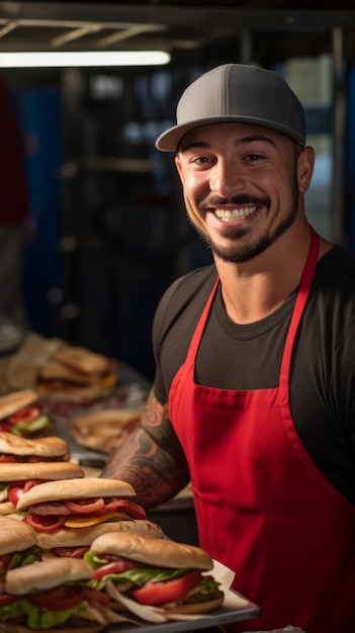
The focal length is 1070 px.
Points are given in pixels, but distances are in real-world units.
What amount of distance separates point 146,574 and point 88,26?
2170mm

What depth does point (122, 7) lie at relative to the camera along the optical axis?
360 centimetres

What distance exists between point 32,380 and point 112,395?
0.35 meters

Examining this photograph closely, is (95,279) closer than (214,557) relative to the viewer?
No

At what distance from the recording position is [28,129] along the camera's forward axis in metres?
9.29

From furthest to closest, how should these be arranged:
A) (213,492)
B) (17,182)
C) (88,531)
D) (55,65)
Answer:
(17,182), (55,65), (213,492), (88,531)

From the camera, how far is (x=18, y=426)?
11.5 feet

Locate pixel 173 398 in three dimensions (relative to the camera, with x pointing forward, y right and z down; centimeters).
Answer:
(284, -1, 22)

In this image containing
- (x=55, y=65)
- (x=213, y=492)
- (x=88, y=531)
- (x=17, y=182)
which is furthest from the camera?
(x=17, y=182)

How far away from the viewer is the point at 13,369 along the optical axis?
4.59m

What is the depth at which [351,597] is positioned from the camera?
8.41ft

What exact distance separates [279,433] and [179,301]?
628 millimetres

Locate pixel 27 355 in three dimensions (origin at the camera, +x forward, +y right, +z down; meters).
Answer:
(4.82, -0.67, 0.17)

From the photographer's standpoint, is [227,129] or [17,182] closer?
[227,129]

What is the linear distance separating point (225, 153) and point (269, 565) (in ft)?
3.27

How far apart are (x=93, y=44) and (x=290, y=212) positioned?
1332 mm

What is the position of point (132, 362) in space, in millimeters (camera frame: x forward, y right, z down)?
(7781, -323, 334)

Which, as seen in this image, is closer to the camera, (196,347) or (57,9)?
(196,347)

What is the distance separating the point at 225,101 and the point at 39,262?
6.87 m

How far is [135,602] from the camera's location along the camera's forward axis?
1.98m

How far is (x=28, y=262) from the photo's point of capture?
30.8 ft

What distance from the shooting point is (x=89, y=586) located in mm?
1985

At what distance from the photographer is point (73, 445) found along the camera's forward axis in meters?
3.74
